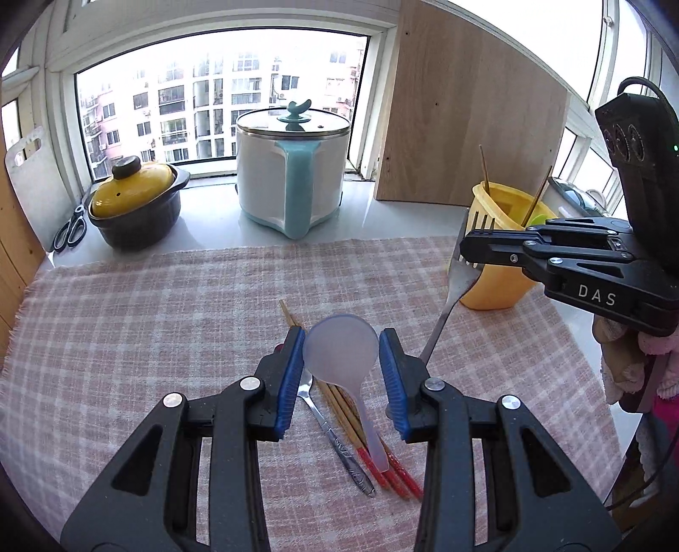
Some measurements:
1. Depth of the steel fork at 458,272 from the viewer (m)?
about 0.163 meters
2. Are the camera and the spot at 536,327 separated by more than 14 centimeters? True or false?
true
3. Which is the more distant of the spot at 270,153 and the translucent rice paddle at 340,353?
the spot at 270,153
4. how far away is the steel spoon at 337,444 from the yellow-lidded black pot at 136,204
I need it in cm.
about 36.2 centimeters
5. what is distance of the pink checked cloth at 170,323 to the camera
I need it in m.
about 0.239 meters
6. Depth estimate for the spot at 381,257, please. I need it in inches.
about 14.3 inches
